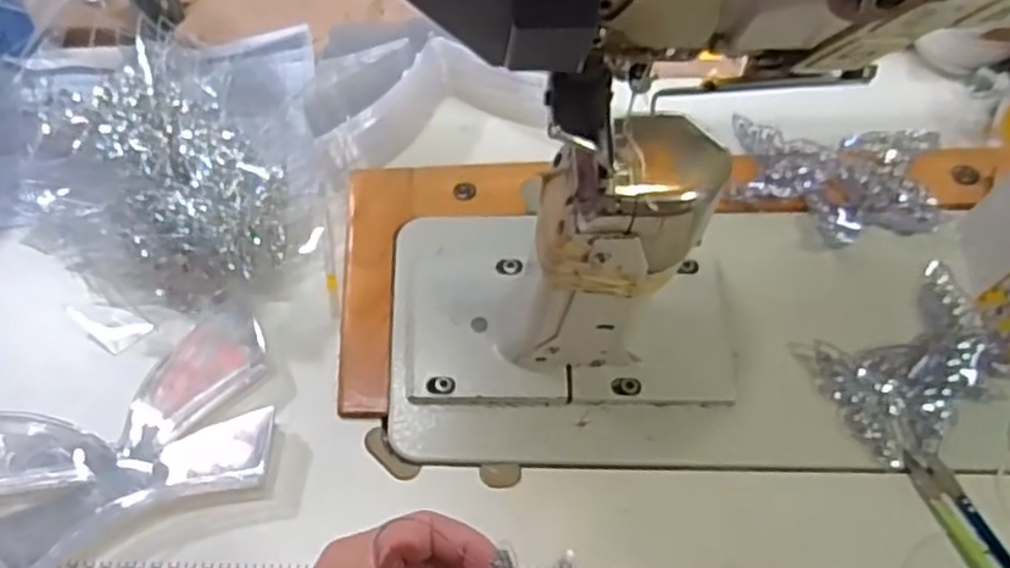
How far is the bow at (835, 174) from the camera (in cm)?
51.3
